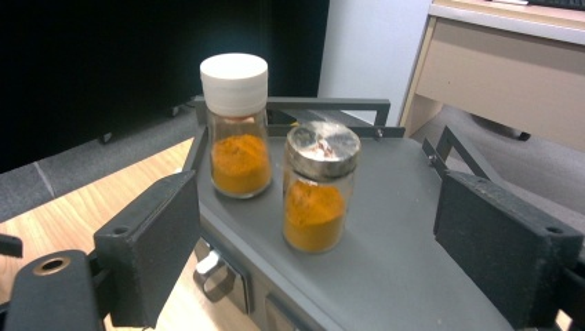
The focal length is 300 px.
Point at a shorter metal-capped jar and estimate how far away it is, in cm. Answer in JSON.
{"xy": [323, 146], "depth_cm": 21.9}
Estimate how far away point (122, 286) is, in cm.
6.6
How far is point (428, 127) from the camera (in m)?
1.98
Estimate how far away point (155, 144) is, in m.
1.64
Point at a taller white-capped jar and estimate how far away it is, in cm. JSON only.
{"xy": [235, 72], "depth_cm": 24.4}
